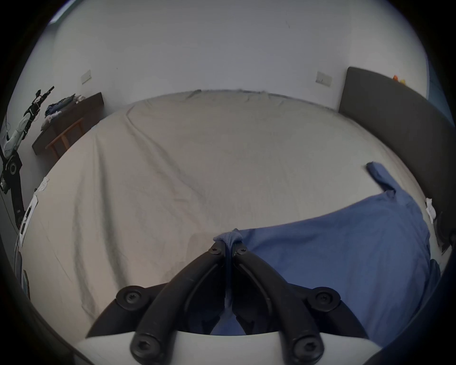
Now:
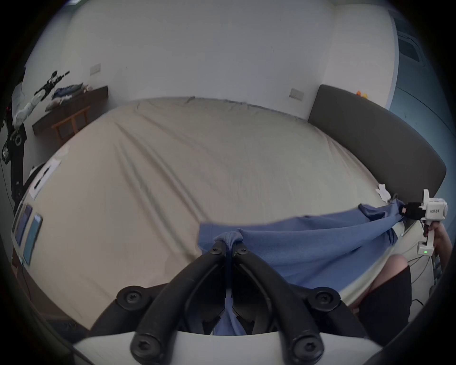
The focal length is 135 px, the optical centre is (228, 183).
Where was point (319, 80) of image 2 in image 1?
[347, 62]
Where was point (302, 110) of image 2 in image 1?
[331, 98]
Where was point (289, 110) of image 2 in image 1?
[316, 98]
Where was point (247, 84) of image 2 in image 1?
[264, 69]
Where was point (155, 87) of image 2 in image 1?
[153, 85]
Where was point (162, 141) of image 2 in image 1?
[128, 174]
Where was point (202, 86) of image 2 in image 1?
[208, 77]
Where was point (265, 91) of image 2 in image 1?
[287, 76]
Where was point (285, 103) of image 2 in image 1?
[312, 91]
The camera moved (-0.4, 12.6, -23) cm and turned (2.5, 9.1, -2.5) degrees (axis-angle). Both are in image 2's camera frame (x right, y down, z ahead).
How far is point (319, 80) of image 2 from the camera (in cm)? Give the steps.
Same point in image 1: (347, 62)
Lens distortion: too large to triangulate
Estimated depth ≈ 99.8 cm
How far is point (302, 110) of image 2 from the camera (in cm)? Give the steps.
Same point in image 1: (331, 98)
Lens distortion: too large to triangulate
Estimated depth ≈ 126.9 cm
